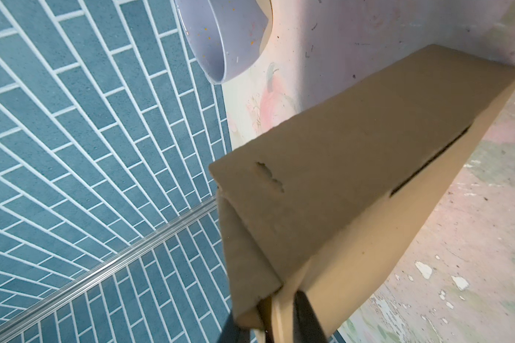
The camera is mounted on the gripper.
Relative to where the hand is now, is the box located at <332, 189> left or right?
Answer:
right
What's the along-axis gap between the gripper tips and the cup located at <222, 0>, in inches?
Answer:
approx. 8.1 in
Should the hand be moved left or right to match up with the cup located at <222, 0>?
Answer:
left
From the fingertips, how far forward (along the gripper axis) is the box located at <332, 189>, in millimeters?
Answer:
approx. 14 mm
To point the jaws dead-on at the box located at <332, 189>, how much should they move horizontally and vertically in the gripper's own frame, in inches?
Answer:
0.9 in right and 1.5 in up
